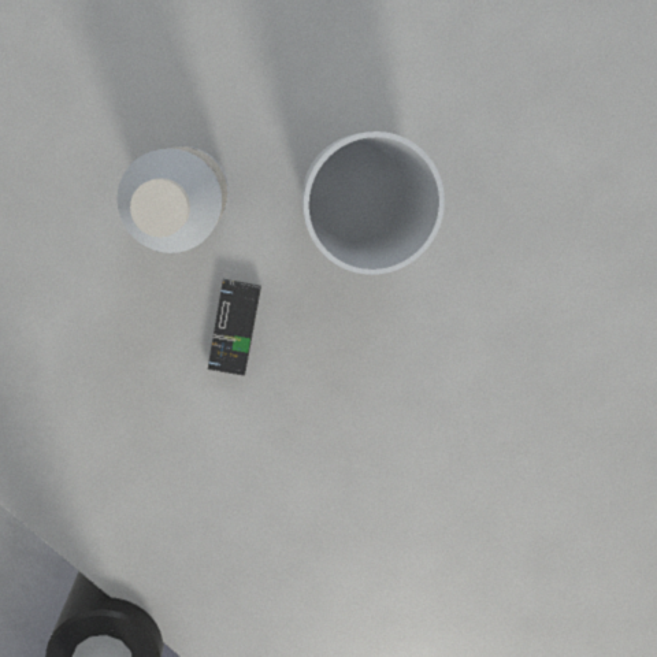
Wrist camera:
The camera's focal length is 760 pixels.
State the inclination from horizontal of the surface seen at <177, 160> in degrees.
58°.
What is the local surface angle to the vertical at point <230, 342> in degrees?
90°.
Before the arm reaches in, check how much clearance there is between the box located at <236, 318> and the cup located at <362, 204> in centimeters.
5.7 centimeters.
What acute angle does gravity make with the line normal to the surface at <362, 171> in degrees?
0°.
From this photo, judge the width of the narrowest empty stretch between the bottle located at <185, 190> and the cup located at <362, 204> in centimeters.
4.8 centimeters.
